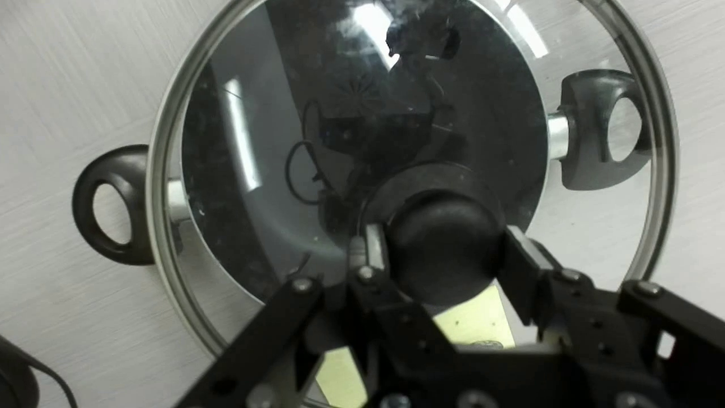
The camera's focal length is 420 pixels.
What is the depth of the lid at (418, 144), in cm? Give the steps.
True span ≈ 25.4 cm
Edges: (147, 190), (670, 103)
Apparent span = sqrt((670 - 147)^2 + (190 - 103)^2) = 530 px
Depth = focal length * true span / apparent span = 420 * 25.4 / 530 = 20.1 cm
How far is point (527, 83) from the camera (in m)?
0.200
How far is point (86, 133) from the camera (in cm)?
35.7
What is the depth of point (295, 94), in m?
0.194
